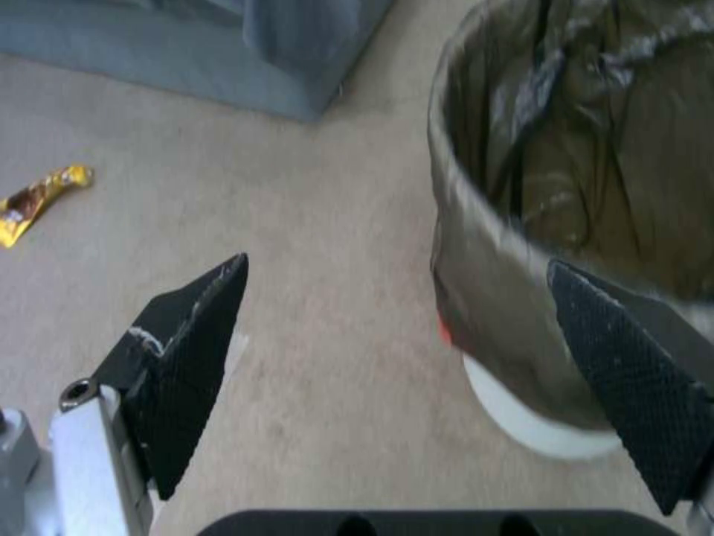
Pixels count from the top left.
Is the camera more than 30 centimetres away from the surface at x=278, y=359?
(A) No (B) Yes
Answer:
B
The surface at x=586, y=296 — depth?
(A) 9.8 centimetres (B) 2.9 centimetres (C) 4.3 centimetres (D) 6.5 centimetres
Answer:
A
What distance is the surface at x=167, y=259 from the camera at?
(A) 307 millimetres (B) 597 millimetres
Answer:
B
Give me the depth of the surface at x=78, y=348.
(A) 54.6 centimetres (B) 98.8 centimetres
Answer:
A
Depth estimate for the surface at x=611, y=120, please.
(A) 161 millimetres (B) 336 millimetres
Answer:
B
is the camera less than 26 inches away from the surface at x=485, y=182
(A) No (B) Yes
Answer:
B
